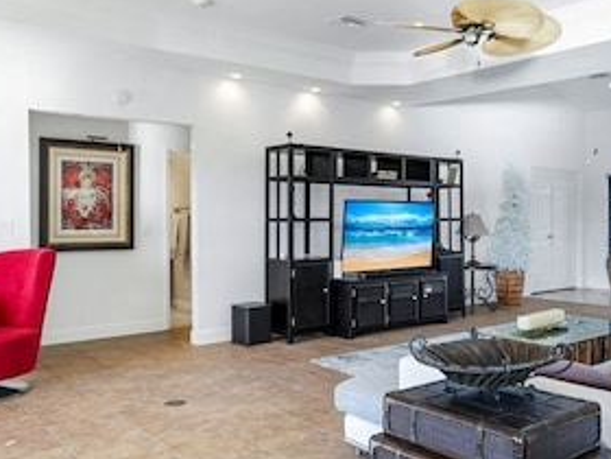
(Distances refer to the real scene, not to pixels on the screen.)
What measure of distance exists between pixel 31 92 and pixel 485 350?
4794 mm

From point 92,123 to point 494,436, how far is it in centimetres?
580

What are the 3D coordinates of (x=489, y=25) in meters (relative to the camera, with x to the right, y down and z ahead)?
(1.21, -1.33, 3.96)

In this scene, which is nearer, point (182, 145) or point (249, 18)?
point (249, 18)

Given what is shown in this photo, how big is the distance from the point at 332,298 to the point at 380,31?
272 cm

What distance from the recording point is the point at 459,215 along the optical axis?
850 centimetres

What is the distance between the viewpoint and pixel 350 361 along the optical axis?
17.3 feet

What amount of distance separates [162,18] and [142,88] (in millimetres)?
885

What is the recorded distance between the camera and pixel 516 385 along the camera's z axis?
6.54 ft

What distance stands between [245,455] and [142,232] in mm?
3987

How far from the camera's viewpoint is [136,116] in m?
6.05

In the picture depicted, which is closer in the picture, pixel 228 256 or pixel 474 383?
pixel 474 383

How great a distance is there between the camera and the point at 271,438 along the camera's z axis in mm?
3571

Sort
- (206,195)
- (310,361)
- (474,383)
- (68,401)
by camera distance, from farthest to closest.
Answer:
(206,195), (310,361), (68,401), (474,383)

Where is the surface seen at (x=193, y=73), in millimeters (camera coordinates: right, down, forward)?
(-1088, -1551, 6296)

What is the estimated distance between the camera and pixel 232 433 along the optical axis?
3.66 m

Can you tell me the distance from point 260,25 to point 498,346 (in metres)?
4.31

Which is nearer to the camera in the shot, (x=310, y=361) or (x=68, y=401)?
(x=68, y=401)

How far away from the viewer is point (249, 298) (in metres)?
6.71

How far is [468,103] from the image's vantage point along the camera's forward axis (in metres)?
8.57

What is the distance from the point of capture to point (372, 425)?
3.07 meters

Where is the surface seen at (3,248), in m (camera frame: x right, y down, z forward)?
(-2.47, 0.15, 5.37)

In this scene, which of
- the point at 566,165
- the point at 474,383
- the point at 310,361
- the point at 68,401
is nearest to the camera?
the point at 474,383
